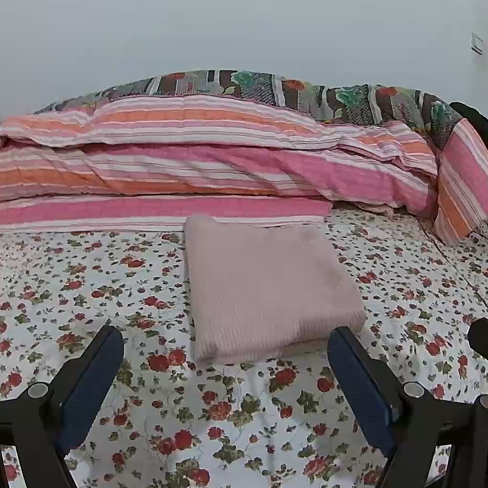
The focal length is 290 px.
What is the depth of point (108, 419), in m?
0.233
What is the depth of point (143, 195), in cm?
60.2
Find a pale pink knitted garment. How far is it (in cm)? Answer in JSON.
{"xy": [271, 293], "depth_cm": 33.3}
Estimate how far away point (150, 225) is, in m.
0.534
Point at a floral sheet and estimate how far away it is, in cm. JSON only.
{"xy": [247, 450], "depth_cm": 22.6}
